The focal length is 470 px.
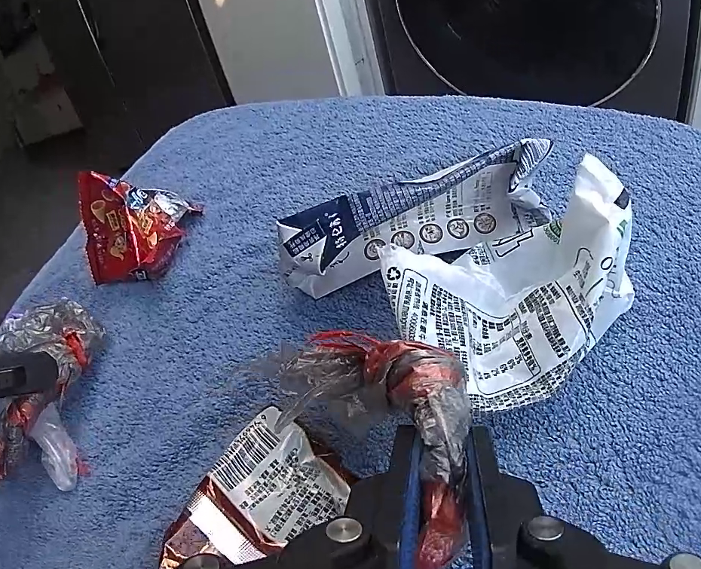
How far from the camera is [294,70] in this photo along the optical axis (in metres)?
0.948

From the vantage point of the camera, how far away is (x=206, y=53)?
106.6 centimetres

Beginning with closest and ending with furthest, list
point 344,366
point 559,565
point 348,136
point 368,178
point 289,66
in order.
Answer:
1. point 559,565
2. point 344,366
3. point 368,178
4. point 348,136
5. point 289,66

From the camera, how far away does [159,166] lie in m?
0.422

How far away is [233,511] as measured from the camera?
0.150 meters

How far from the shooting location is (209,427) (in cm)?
20.2

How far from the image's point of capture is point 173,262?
0.988 ft

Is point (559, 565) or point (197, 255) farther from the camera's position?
point (197, 255)

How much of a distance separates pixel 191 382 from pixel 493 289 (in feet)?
0.510

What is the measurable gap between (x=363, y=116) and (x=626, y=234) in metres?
0.256

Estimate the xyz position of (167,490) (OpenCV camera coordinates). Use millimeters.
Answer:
(-88, 91, 187)

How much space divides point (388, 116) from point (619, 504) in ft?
1.021

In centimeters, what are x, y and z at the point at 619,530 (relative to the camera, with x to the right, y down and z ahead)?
(8.8, 8.4, 12.1)

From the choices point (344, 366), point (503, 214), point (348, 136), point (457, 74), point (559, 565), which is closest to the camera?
point (559, 565)

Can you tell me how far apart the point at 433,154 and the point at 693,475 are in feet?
0.779

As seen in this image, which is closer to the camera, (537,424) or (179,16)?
(537,424)

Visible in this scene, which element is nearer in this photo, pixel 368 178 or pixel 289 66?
pixel 368 178

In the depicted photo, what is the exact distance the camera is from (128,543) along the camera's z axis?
17.2 cm

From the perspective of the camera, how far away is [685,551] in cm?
10.6

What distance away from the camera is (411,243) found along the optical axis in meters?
0.201

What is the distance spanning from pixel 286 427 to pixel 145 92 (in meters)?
1.462

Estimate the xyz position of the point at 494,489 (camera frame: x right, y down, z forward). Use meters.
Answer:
(0.029, 0.043, 0.086)

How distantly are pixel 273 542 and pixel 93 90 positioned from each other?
177.0 cm
